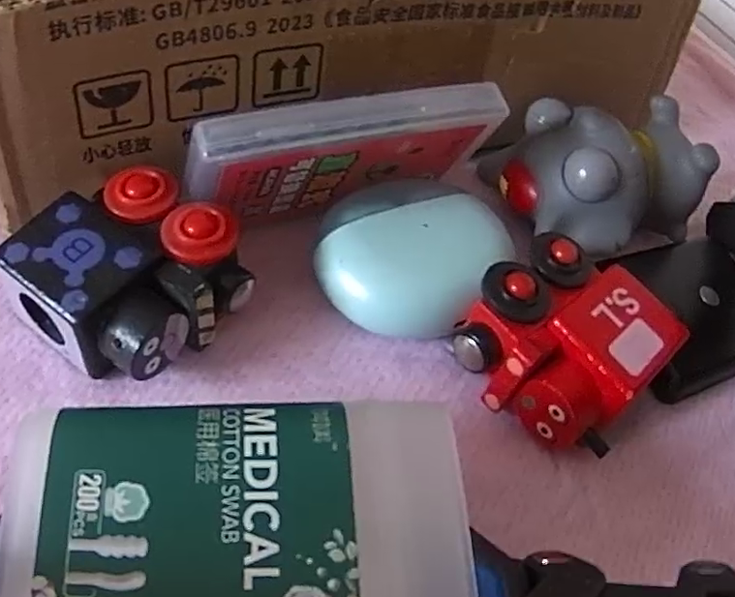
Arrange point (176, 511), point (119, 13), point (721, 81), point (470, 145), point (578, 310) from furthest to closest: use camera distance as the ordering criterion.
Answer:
point (721, 81)
point (470, 145)
point (578, 310)
point (119, 13)
point (176, 511)

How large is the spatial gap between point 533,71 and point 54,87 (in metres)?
0.150

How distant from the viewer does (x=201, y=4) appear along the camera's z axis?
16.5cm

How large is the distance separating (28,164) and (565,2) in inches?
6.69

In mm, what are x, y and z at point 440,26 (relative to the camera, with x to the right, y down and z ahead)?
(23, -79, 201)

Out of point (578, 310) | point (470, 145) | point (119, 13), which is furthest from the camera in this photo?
point (470, 145)

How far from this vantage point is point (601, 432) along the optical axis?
0.192 meters

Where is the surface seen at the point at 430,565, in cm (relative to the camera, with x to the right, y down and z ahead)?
(1.1, 4.3, 11.1)

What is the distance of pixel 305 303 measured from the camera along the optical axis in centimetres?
20.2

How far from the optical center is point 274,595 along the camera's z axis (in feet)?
0.340

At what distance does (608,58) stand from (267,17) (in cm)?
12.8

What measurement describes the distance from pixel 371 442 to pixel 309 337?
0.076 meters

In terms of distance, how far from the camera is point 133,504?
0.108 metres

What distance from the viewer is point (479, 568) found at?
0.112 metres

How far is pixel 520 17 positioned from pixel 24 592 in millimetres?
203

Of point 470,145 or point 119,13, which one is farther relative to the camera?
point 470,145

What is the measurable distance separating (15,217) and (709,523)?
0.216m

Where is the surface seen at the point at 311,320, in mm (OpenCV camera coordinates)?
(-15, 6, 199)

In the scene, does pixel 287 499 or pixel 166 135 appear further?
pixel 166 135

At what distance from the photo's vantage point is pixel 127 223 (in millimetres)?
176

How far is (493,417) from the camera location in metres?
0.189

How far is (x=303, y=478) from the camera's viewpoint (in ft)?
0.383

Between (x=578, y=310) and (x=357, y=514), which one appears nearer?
(x=357, y=514)
